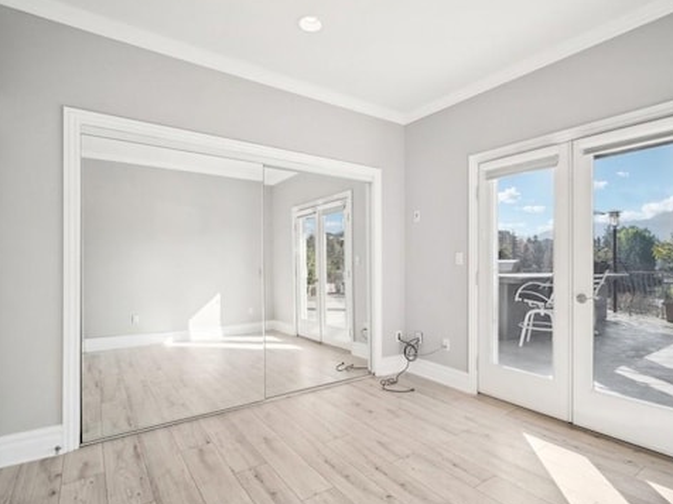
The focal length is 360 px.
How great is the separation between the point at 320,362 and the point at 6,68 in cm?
351

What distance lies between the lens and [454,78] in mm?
3315

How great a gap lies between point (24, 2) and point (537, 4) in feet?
10.7

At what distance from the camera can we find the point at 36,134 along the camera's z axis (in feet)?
8.00

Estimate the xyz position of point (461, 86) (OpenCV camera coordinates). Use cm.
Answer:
(122, -159, 346)

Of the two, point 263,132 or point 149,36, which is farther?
point 263,132

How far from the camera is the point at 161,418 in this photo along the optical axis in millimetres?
2880

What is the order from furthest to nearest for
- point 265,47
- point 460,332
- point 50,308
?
1. point 460,332
2. point 265,47
3. point 50,308

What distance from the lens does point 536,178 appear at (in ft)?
9.76

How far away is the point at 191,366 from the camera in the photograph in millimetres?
3415

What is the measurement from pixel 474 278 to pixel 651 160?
5.18ft

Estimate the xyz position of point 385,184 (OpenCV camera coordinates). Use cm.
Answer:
(56, -76, 408)

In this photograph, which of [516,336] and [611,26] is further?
[516,336]

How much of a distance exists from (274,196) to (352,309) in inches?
61.6

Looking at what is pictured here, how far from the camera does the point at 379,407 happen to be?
3.10m

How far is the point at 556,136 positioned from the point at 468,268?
1338mm

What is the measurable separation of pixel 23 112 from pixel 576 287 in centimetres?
398

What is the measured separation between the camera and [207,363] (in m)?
3.48

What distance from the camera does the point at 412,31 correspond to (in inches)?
105

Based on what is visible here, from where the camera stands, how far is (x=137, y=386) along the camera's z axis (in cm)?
308

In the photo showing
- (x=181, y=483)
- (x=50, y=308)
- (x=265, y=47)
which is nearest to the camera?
(x=181, y=483)

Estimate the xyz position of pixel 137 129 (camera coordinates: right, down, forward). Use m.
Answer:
(-1.44, -0.89, 2.74)
